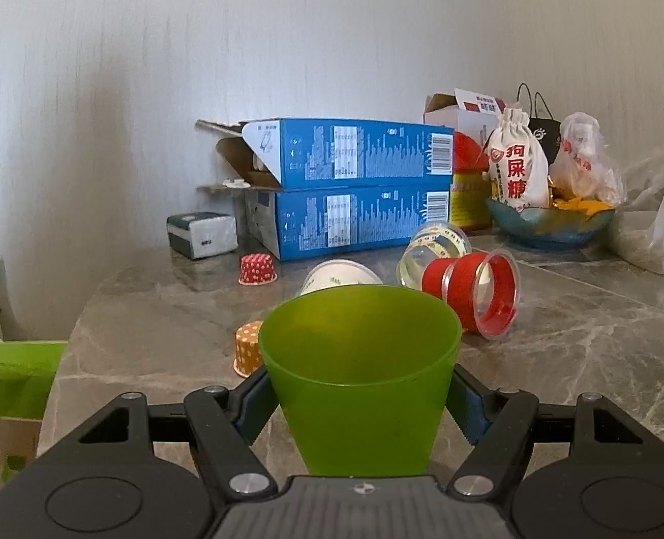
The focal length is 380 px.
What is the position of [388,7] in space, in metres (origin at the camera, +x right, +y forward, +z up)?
(0.127, 0.782, 0.663)

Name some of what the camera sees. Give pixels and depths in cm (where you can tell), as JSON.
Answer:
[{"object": "clear cup", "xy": [432, 245]}, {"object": "translucent green plastic cup", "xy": [361, 382]}, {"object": "bowl", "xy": [554, 224], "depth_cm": 52.7}]

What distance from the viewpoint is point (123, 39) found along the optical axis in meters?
0.567

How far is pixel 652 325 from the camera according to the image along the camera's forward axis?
0.289 meters

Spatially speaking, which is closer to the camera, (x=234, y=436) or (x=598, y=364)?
(x=234, y=436)

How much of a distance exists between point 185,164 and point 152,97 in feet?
0.519

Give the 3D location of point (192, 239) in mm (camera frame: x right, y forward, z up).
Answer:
(-228, 593, 51)

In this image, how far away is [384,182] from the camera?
590 millimetres

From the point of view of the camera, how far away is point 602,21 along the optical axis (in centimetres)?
67.9

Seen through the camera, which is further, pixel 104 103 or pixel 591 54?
pixel 591 54

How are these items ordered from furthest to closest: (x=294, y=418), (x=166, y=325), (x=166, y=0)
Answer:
(x=166, y=0), (x=166, y=325), (x=294, y=418)

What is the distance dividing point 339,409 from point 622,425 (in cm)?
7.9

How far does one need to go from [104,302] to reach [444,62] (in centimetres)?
96.3

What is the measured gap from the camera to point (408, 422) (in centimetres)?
10.9

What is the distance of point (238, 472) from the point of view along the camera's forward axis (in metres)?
0.062

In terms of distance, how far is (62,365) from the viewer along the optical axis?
279mm

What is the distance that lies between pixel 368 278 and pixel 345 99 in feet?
2.162

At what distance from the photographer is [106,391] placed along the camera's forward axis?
0.245 meters
